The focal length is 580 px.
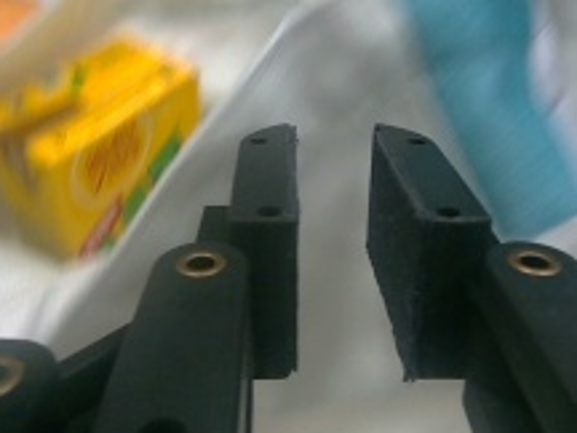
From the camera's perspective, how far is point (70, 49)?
201 millimetres

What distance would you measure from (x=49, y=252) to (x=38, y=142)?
1.79 inches

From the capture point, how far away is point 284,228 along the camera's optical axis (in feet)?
0.25

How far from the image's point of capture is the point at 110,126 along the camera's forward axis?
181 millimetres

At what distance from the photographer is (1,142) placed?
17.8 cm

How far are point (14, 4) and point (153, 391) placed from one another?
28.3cm

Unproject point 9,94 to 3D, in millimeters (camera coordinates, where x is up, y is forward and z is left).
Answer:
(40, 189, 91)

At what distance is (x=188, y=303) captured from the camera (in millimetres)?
65

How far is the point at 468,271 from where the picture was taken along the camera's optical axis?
2.88 inches

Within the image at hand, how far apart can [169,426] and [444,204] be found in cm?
4.3

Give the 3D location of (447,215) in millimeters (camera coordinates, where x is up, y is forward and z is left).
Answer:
(0, 74, -20)

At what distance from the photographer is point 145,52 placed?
0.676ft

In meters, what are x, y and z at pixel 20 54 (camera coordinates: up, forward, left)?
(0.053, 0.190, 0.088)

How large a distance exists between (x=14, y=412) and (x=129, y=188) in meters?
0.16

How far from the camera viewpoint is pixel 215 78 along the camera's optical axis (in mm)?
223

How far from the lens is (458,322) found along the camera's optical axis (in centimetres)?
7.6

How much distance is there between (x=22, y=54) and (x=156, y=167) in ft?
0.19
